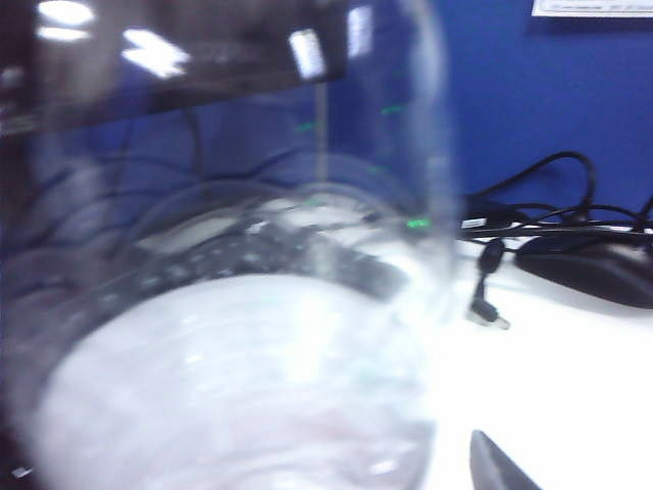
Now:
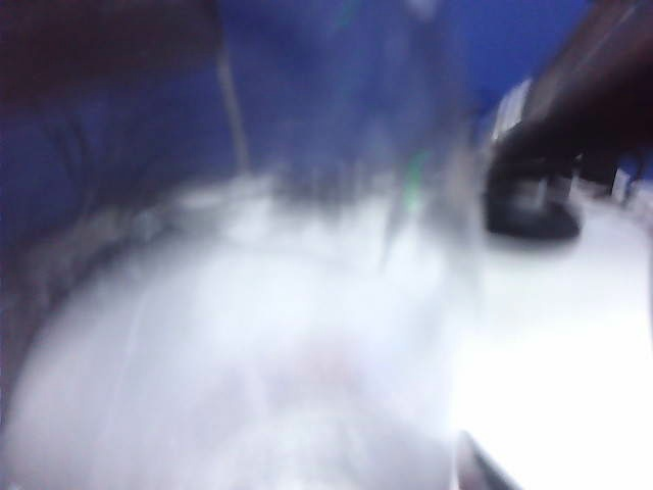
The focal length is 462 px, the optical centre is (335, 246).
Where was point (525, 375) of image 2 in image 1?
[613, 415]
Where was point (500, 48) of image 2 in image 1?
[590, 109]
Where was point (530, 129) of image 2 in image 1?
moved
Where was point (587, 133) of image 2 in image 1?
moved
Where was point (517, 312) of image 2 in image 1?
[603, 358]
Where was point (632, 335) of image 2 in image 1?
out of view
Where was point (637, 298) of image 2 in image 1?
out of view
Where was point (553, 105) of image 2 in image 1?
moved
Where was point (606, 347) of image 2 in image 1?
out of view
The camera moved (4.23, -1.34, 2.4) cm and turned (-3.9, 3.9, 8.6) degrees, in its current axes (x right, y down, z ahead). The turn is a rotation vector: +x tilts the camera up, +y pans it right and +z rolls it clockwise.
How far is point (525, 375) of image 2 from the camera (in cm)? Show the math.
Match in image 1: (613, 415)
Lens distortion: small
With the camera's turn undone = (613, 415) rotated by (3.9, -3.9, -8.6) degrees = (585, 336)
Disparity in x = 585 - 525 = 60 px
Pixels from centre = 585 - 335 = 250 px
Depth = (focal length * move right - pixels from centre * move ahead) / disparity = (462 * 4.23 - 250 * 2.4) / 60 = (1954.26 - 600) / 60 = 1354.26 / 60 = 22.6 cm
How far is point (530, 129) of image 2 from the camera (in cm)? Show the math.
Match in image 1: it moved, so can't triangulate
Estimated depth ≈ 11.2 cm
